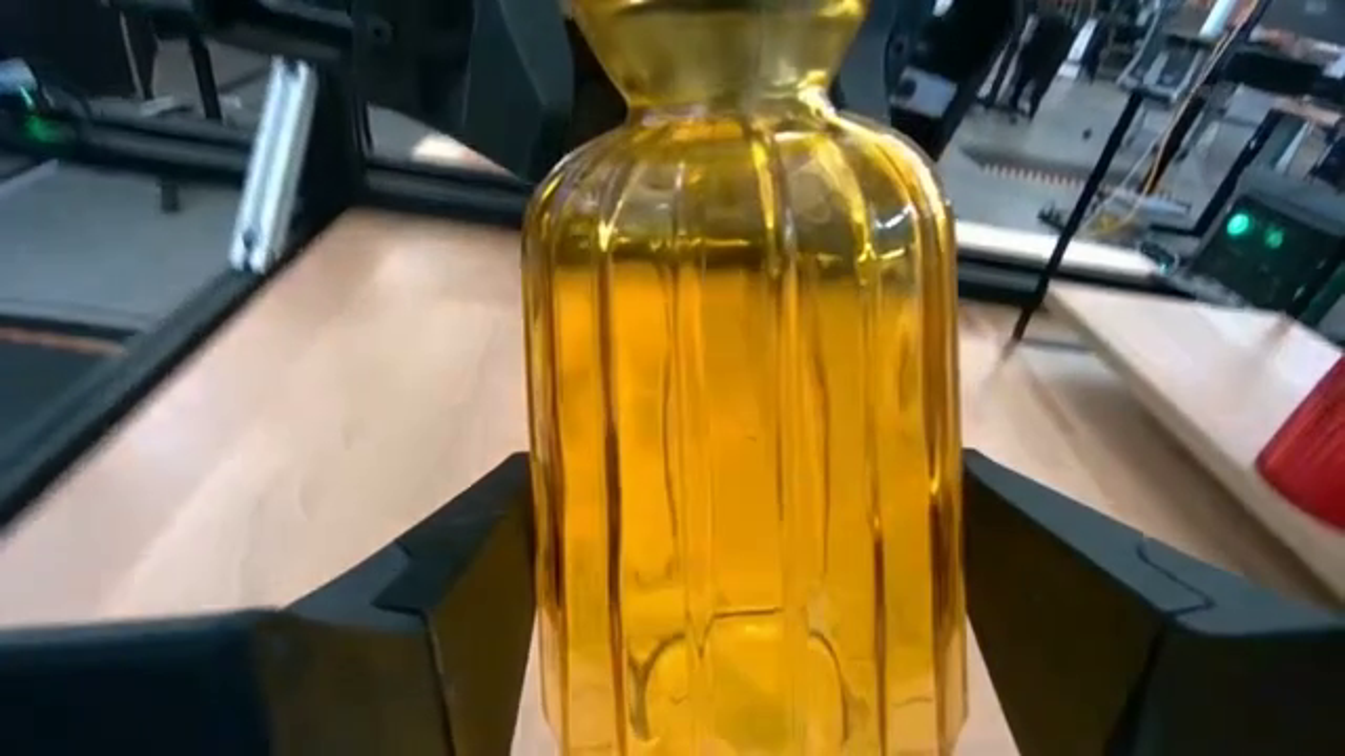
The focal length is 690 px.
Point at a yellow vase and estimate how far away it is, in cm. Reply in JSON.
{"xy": [740, 253], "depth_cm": 8.2}
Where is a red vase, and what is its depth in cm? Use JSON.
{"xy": [1299, 460], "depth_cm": 30.6}
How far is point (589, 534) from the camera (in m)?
0.085
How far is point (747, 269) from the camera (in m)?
0.082
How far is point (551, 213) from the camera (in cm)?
8.7
